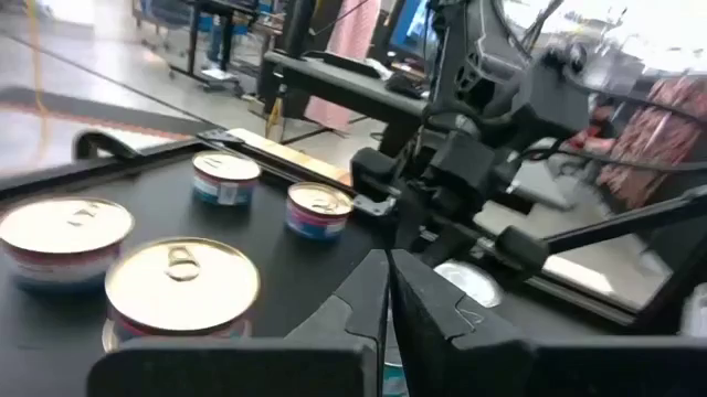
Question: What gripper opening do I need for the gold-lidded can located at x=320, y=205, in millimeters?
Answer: I'd put it at 79 millimeters.

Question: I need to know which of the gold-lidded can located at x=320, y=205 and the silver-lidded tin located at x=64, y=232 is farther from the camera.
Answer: Probably the gold-lidded can.

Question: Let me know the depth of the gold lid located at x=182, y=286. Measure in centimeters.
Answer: It's about 22.1 centimeters away.

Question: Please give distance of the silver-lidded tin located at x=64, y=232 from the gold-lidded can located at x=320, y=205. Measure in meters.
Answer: 0.258 meters or so.

